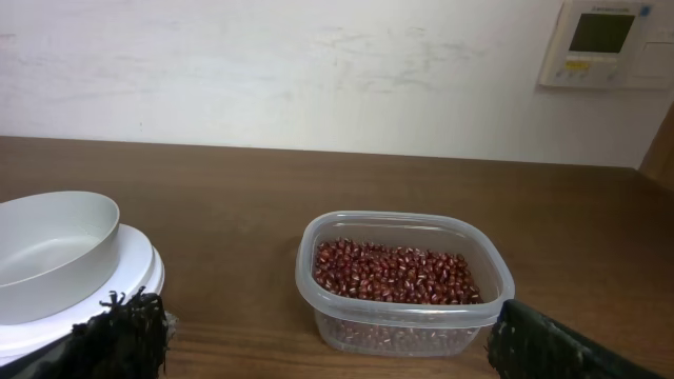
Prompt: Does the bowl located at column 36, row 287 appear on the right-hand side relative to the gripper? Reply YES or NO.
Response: NO.

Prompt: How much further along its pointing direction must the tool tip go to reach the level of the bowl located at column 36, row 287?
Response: 10.0 cm ahead.

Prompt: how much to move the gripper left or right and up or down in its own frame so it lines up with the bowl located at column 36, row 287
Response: It's 19.4 cm to the left and 7.8 cm down.

